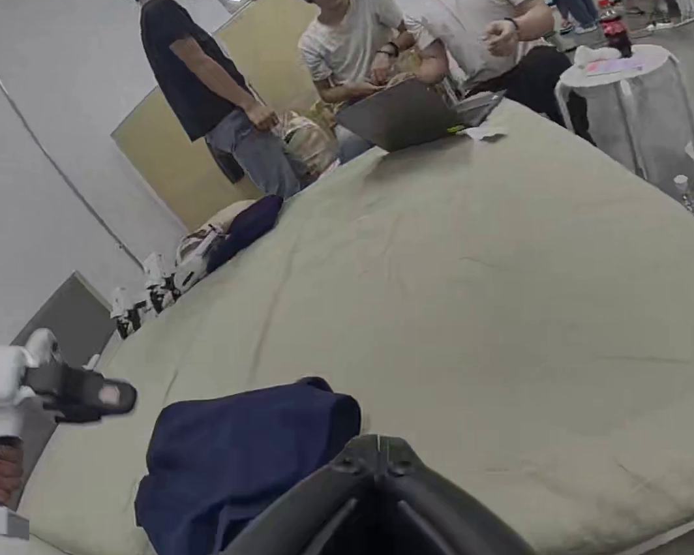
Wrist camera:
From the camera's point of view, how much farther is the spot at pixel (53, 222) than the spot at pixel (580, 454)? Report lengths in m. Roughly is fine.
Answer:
1.5
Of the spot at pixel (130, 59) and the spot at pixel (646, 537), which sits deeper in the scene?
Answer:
spot at pixel (130, 59)
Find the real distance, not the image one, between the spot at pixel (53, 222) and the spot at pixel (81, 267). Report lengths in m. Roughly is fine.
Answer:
0.3
